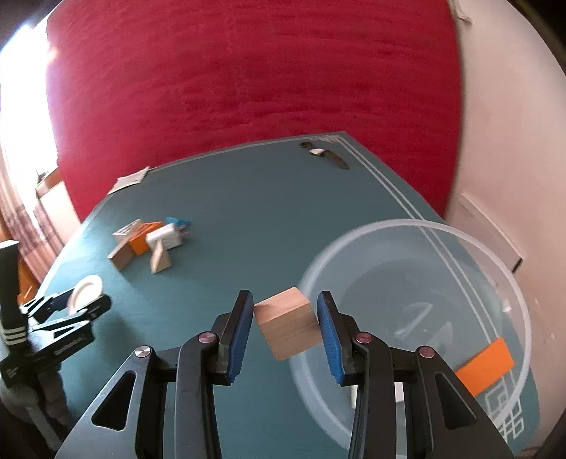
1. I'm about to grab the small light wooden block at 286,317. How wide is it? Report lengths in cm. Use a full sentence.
The breadth of the small light wooden block at 286,317 is about 2.9 cm.
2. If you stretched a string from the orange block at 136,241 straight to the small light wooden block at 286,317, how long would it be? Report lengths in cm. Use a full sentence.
The orange block at 136,241 and the small light wooden block at 286,317 sit about 26.9 cm from each other.
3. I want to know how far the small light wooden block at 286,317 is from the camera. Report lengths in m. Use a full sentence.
The camera sees the small light wooden block at 286,317 at a depth of 0.108 m.
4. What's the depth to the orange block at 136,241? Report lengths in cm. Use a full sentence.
Measured from the camera, the orange block at 136,241 is 26.6 cm away.
